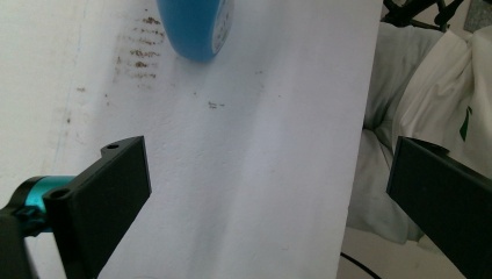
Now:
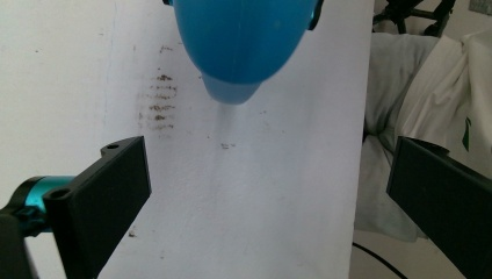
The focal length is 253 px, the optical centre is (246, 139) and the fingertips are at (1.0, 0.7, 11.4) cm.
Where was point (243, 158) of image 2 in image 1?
[232, 121]
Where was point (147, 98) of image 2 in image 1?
[129, 41]
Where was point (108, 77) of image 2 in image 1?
[86, 11]
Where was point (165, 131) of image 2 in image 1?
[145, 81]
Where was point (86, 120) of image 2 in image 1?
[53, 57]
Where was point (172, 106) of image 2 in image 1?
[156, 53]
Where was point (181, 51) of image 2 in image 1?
out of view
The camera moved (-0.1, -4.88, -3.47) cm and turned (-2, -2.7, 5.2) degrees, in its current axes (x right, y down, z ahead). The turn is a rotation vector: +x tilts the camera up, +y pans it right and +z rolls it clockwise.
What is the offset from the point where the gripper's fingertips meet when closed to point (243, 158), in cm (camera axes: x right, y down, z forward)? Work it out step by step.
In image 1: (232, 121)
Lens distortion: small
Without the rotation = (232, 121) rotated by (2, 2.7, -5.2) degrees = (242, 113)
Parallax in y = 113 - 158 = -45 px
Pixels from centre = 113 - 139 = -26 px
Depth = (focal length * move down - pixels from centre * move ahead) / parallax = (253 * (-4.88) - (-26) * (-3.47)) / (-45) = (-1234.64 - 90.22) / (-45) = -1324.86 / (-45) = 29.4 cm
Right of the camera = (x - centre x) * depth / focal length = (243 - 246) * 29.4 / 253 = -0.3 cm
Down from the camera = (y - centre y) * depth / focal length = (158 - 139) * 29.4 / 253 = 2.2 cm
From the fingertips = (right, down, depth) - fingertips = (-0.3, 2.2, 29.4) - (1.0, 0.7, 11.4) = (-1.3, 1.5, 18.0) cm
Between the fingers? no
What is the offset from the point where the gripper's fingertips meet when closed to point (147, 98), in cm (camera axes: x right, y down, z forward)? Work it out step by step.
In image 1: (129, 41)
Lens distortion: small
Without the rotation = (129, 41) rotated by (2, 2.7, -5.2) degrees = (133, 43)
Parallax in y = 43 - 98 = -55 px
Pixels from centre = 43 - 139 = -96 px
Depth = (focal length * move down - pixels from centre * move ahead) / parallax = (253 * (-4.88) - (-96) * (-3.47)) / (-55) = (-1234.64 - 333.12) / (-55) = -1567.76 / (-55) = 28.5 cm
Right of the camera = (x - centre x) * depth / focal length = (147 - 246) * 28.5 / 253 = -11.2 cm
Down from the camera = (y - centre y) * depth / focal length = (98 - 139) * 28.5 / 253 = -4.6 cm
From the fingertips = (right, down, depth) - fingertips = (-11.2, -4.6, 28.5) - (1.0, 0.7, 11.4) = (-12.2, -5.3, 17.1) cm
Between the fingers? no
